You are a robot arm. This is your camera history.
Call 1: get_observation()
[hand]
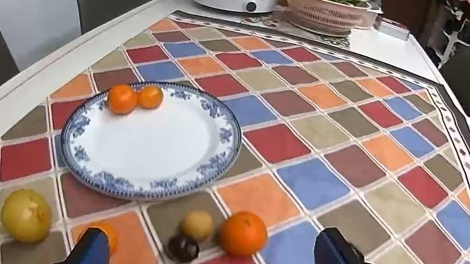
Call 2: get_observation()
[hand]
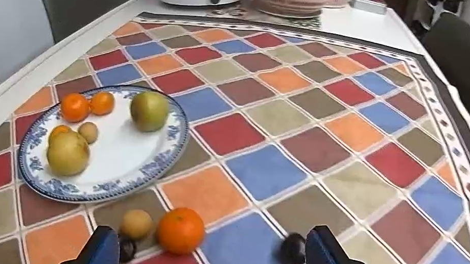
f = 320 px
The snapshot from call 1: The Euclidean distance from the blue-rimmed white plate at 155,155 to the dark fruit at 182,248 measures 14 cm.
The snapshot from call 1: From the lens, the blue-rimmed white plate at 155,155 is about 35 cm away.
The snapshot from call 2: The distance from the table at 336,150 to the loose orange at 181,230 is 22 cm.
